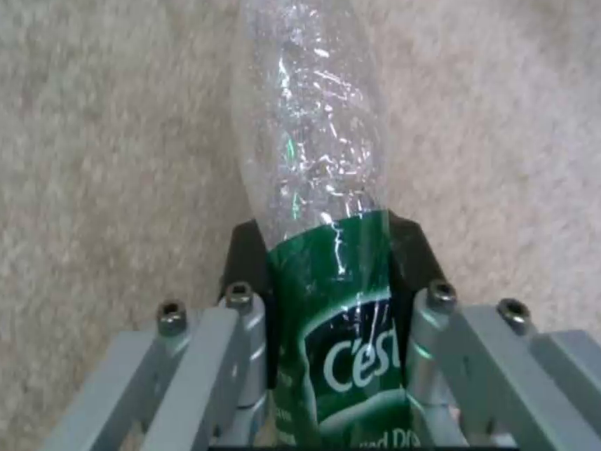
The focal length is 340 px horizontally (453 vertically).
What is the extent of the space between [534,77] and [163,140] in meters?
0.233

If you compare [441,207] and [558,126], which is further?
[558,126]

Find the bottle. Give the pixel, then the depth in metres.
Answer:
(315, 182), 0.106 metres

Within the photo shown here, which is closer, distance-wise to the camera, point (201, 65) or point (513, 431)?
point (513, 431)

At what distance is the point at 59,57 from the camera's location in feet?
0.408

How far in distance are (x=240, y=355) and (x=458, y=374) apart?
52 millimetres

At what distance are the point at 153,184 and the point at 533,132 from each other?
22.5 centimetres

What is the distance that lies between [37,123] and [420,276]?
0.136 meters

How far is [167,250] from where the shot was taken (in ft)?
0.424

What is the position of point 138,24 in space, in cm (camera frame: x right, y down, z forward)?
(-6.6, -6.2, 13.7)

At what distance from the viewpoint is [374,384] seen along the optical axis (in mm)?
97

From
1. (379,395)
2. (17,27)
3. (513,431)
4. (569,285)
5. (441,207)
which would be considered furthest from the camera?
(569,285)

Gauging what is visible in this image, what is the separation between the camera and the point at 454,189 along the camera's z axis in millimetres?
189

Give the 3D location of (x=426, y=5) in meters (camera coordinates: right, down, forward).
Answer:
(0.073, -0.096, 0.201)

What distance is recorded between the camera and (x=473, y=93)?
0.674ft

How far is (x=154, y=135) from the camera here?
0.133 m

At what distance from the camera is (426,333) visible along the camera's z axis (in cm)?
9.0

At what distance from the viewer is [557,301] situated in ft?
0.679
